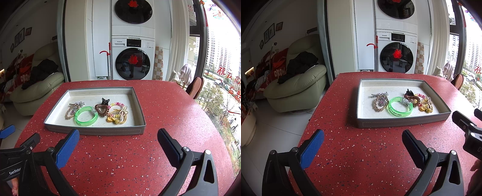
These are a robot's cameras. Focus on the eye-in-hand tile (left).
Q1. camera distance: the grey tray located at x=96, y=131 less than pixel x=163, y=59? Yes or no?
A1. yes

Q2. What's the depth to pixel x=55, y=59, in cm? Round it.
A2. Roughly 109 cm.

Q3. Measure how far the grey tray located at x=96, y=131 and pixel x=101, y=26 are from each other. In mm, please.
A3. Around 1310 mm.

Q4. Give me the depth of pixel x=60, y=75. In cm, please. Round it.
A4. It's 96 cm away.

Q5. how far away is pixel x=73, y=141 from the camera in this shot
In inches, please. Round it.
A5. I'd say 3 in.

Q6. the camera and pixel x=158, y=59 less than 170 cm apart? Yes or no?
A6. yes

